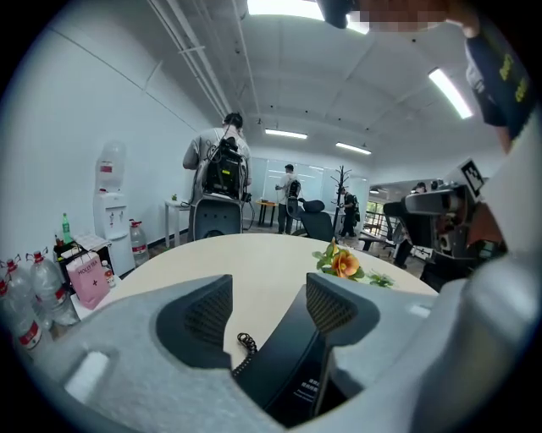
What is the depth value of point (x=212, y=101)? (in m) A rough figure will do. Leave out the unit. 1.8
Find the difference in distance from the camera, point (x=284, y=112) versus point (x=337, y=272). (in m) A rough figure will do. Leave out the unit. 3.0
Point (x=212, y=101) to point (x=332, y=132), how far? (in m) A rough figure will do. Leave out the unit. 3.9
